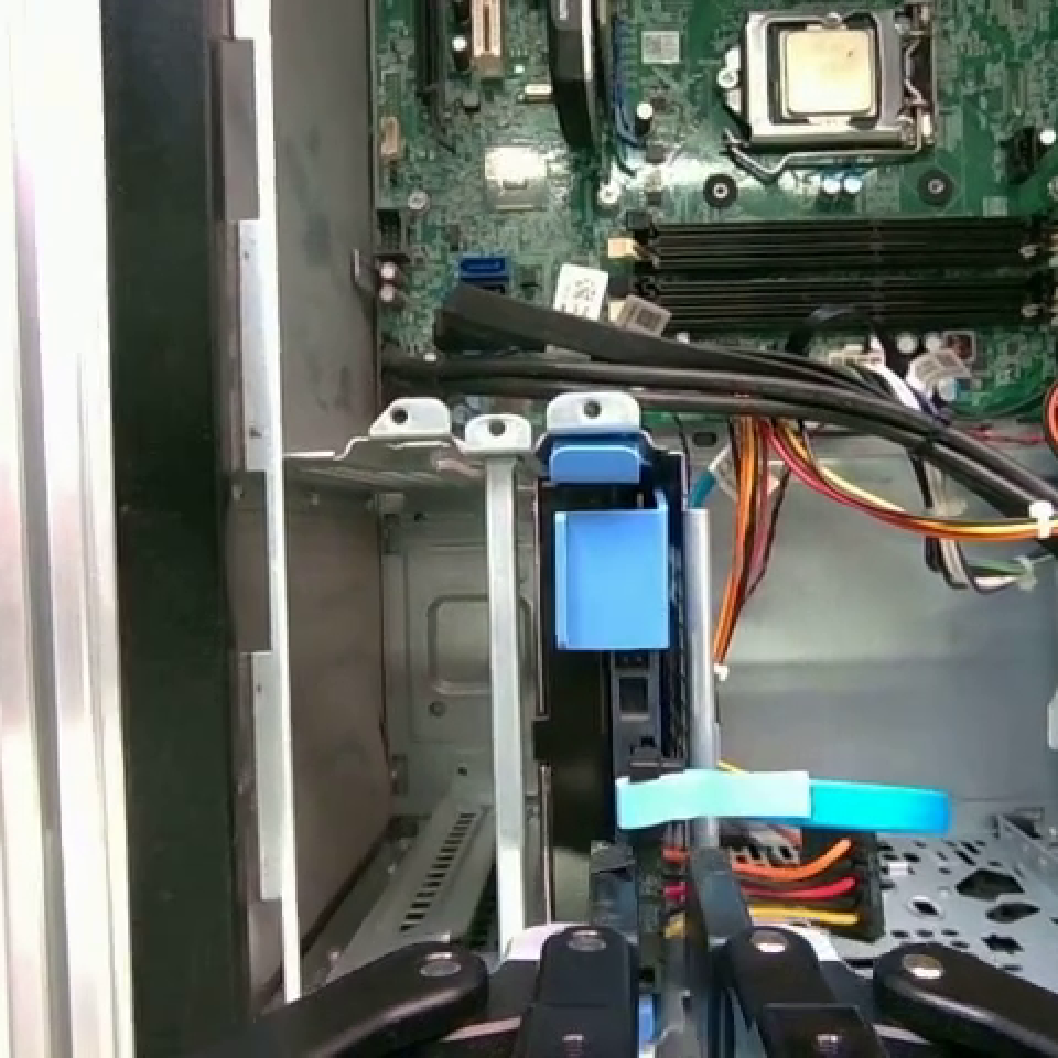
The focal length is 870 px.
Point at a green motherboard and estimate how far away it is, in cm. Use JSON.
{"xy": [479, 170], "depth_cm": 30.3}
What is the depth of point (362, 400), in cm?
28.7
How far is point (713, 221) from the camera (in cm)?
30.2
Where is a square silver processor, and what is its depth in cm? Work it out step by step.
Position in the image: (825, 65)
Endpoints: (781, 72), (876, 69)
Span in pixels = √((876 - 781)² + (72 - 69)²) = 95 px
Real span ≈ 3.3 cm
Depth = focal length · real span / span in pixels = 870 · 3.3 / 95 = 30.2 cm
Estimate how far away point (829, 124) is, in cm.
29.7
